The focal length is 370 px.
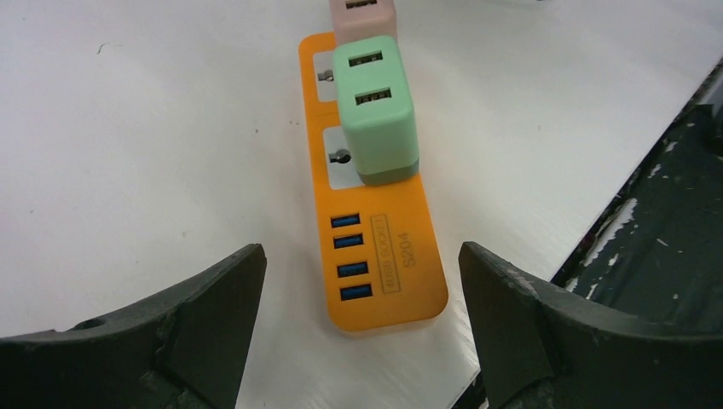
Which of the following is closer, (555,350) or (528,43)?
(555,350)

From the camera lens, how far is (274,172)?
0.205 metres

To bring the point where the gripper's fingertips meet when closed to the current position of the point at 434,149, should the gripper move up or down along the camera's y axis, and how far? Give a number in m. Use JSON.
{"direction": "up", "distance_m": 0.050}

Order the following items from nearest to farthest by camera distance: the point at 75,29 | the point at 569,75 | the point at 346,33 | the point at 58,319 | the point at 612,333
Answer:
the point at 612,333 → the point at 346,33 → the point at 58,319 → the point at 569,75 → the point at 75,29

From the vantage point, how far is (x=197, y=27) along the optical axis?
252 millimetres

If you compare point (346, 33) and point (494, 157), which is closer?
point (346, 33)

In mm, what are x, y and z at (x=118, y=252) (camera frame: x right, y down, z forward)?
(-130, 24, 191)

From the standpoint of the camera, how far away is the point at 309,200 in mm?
197

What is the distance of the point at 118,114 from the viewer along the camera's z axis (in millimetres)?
226

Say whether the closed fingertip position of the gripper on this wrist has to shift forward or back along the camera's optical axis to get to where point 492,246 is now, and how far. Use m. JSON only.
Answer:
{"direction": "forward", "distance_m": 0.033}

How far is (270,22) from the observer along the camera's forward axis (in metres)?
0.250

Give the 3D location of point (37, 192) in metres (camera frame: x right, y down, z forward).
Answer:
(-0.188, -0.007, 0.207)

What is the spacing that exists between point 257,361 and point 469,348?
9.6 centimetres

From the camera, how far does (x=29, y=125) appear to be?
22.6 centimetres

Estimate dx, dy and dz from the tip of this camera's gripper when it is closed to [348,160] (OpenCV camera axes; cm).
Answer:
(-0.7, -4.0, 2.7)

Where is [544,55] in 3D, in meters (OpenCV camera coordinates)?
(0.110, -0.094, 0.228)

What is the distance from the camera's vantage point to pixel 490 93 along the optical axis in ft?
0.717

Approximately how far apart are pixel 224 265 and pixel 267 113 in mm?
129

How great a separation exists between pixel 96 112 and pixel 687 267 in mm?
336

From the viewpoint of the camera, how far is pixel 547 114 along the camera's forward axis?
211mm

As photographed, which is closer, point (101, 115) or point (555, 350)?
point (555, 350)

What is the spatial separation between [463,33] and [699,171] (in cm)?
15.3

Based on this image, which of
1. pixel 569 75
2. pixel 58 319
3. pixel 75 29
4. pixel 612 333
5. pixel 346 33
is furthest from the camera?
pixel 75 29

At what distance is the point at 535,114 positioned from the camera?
0.693ft

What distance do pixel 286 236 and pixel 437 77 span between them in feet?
0.431

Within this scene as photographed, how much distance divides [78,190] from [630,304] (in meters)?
0.292

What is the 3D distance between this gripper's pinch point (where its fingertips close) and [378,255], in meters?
0.007
